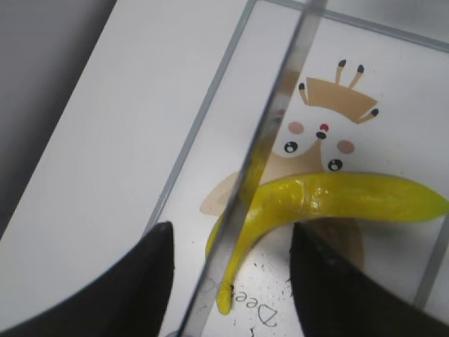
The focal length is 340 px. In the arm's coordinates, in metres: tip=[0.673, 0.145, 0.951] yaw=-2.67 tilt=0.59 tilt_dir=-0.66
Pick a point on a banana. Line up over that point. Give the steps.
Banana: at (309, 196)
Where the gripper would land: (286, 232)
Error right in the image: about 0.020 m
Error up in the image: about 0.027 m
Image right, in the arm's axes = (cos(yaw), sin(yaw)) = (cos(-2.67), sin(-2.67)) = (-0.891, -0.454)
Image up, in the arm's axes = (-sin(yaw), cos(yaw)) = (0.454, -0.891)
Move = error right * image right + error up * image up = 0.020 * (-0.891, -0.454) + 0.027 * (0.454, -0.891) = (-0.006, -0.033) m
New position = tip + move = (0.673, 0.145) + (-0.006, -0.033) = (0.667, 0.112) m
Length of the move = sqrt((-0.006)^2 + (-0.033)^2) = 0.034 m
Lined up before moving (within 0.02 m)? 0.034 >= 0.02, so no
